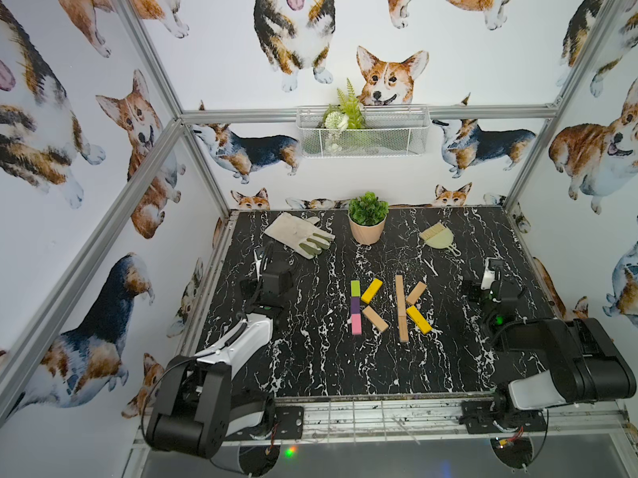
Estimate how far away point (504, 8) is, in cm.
76.6
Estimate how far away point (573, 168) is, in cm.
92.7
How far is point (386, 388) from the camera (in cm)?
81.0
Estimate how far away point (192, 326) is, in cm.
95.7
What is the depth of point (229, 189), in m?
1.190
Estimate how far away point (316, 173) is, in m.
1.144
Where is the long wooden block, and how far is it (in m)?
(370, 313), 0.934 m
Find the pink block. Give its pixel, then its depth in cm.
(356, 326), 89.3 cm
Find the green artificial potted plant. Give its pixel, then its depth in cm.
(368, 209), 102.8 cm
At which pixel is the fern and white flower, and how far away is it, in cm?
(346, 114), 83.4 cm
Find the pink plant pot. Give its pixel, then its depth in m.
(368, 236), 1.063 m
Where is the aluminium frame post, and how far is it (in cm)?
(153, 63), 80.5 cm
